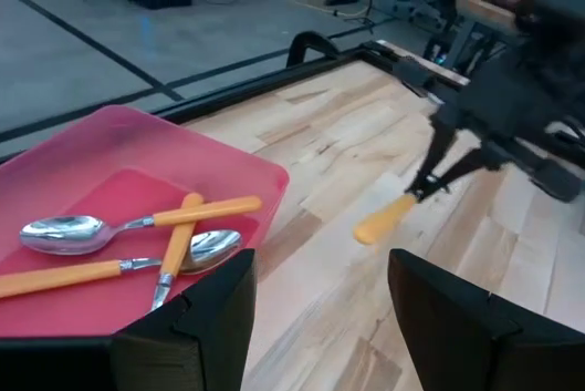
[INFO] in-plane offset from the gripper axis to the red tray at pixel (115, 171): Left 7.4in; down 1.5in.
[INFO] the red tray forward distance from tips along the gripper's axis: 9.9in.
